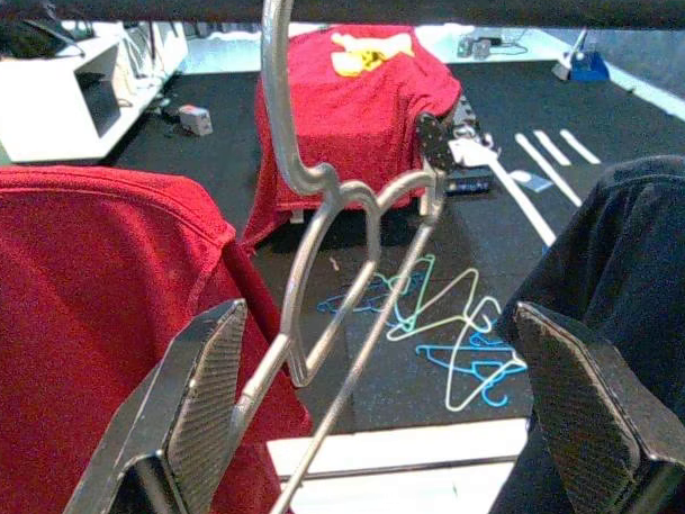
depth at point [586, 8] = 140 mm
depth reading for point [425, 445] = 969 mm
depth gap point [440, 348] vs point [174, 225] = 910 mm
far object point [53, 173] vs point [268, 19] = point [53, 173]
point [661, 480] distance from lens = 65 mm
